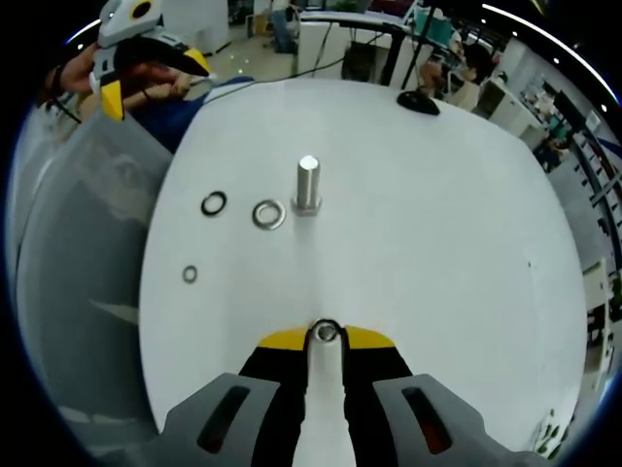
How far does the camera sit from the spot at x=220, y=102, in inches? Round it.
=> It's 13 inches away.
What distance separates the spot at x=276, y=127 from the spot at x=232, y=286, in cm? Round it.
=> ~24 centimetres
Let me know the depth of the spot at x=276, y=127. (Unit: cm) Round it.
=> The camera is 28 centimetres from the spot at x=276, y=127.
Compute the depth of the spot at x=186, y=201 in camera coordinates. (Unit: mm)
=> 218 millimetres from the camera.
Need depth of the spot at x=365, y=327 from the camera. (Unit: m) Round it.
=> 0.18 metres.
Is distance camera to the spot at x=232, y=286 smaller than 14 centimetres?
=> Nope.
